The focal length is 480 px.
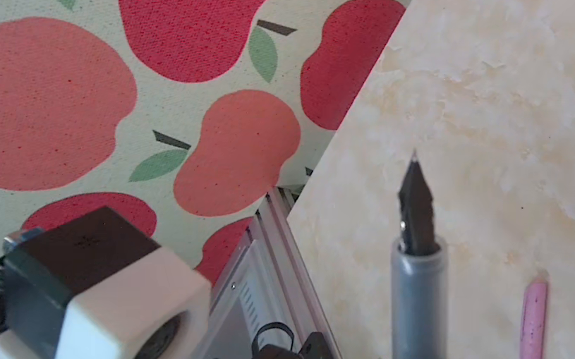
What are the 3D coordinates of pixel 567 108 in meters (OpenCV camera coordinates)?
(0.210, -0.049, 0.315)

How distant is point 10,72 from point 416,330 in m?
0.52

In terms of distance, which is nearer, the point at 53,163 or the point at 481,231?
the point at 481,231

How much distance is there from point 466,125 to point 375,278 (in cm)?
16.8

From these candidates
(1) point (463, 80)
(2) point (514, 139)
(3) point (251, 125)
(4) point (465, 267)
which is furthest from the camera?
(3) point (251, 125)

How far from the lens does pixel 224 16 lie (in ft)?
1.74

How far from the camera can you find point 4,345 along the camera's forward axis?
0.17 metres

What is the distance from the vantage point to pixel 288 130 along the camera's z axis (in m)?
0.64

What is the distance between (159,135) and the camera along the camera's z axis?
597 mm

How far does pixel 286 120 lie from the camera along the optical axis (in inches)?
24.78

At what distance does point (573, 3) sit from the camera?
1.058ft

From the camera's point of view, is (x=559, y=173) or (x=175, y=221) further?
(x=175, y=221)

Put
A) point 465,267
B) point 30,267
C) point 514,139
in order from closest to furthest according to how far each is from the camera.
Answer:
point 30,267
point 514,139
point 465,267

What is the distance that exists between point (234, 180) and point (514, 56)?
40.4 centimetres

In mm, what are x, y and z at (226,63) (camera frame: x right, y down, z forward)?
(-62, -125, 562)

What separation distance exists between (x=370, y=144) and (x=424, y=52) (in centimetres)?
11.2

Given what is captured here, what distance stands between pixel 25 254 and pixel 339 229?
40.8cm

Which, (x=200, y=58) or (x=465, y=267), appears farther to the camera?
(x=200, y=58)

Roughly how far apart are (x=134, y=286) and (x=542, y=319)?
0.28 m

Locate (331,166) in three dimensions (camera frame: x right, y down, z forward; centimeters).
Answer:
(5.7, -1.6, 57.4)

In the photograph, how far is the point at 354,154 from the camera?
54.0 cm

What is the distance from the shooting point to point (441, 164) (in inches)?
16.57

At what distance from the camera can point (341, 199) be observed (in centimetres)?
54.7
